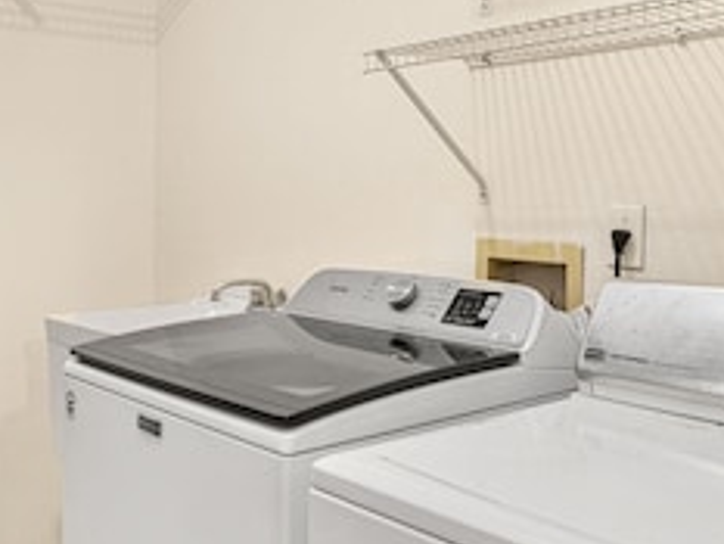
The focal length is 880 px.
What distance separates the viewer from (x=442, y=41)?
187cm

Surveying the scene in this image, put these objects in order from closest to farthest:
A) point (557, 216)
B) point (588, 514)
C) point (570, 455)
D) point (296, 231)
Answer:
point (588, 514) → point (570, 455) → point (557, 216) → point (296, 231)

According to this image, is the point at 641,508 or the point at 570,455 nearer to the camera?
the point at 641,508

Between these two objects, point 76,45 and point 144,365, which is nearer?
point 144,365

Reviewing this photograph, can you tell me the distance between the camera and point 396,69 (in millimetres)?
2065

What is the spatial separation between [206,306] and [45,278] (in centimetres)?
61

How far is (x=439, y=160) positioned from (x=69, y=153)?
1.28m

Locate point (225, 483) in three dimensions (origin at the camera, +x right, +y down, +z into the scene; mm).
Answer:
(-195, 292, 1262)

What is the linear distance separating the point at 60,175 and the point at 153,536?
63.3 inches

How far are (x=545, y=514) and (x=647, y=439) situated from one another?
36 cm

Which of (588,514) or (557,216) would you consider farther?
(557,216)

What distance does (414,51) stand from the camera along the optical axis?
77.9 inches

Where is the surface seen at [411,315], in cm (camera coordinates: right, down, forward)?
(9, 8, 174)

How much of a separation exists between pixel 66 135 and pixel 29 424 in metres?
0.90

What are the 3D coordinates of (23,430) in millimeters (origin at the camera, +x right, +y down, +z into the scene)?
(-1032, 473, 2679)

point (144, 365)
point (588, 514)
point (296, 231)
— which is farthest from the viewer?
point (296, 231)

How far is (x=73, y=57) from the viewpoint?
107 inches

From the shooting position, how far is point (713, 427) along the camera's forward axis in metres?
1.32

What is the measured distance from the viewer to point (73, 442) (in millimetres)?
1639

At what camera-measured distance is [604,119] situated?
1.78m

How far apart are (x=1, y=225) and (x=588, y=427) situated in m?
1.93

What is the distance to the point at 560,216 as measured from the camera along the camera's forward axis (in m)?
1.86

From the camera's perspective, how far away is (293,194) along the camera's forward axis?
247 cm
